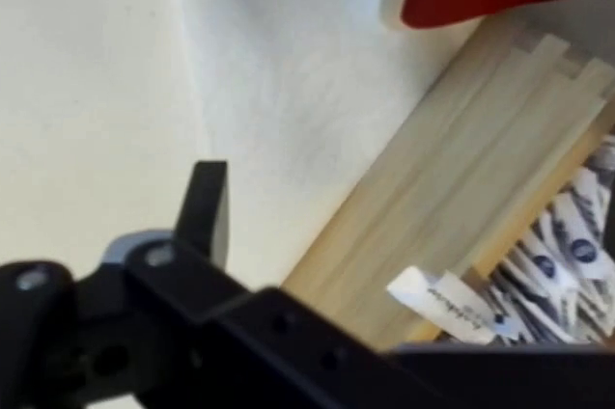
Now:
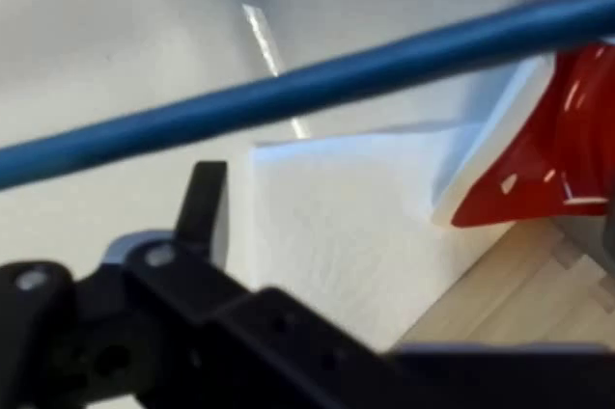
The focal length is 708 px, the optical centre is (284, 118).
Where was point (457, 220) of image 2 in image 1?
[408, 19]
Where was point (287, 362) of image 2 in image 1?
on the gripper
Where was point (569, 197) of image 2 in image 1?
out of view
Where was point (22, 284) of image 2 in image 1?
on the gripper
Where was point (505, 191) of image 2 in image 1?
out of view
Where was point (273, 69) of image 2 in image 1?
out of view
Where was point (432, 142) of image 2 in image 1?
out of view
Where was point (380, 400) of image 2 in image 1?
on the gripper
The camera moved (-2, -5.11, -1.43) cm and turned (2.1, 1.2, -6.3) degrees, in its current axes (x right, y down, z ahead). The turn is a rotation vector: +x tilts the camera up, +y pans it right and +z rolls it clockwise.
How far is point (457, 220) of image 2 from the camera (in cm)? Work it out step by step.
In image 1: (408, 19)
Lens distortion: small
Without the rotation = (408, 19) rotated by (-2.1, -1.2, 6.3) degrees = (401, 59)
Parallax in y = 59 - 220 = -161 px
Pixels from centre = 59 - 118 = -59 px
Depth = (focal length * move down - pixels from centre * move ahead) / parallax = (708 * (-5.11) - (-59) * (-1.43)) / (-161) = (-3617.88 - 84.37) / (-161) = -3702.25 / (-161) = 23.0 cm
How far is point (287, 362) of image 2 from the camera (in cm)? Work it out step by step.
In image 1: it moves with the camera, so can't triangulate
Depth ~ 8.4 cm
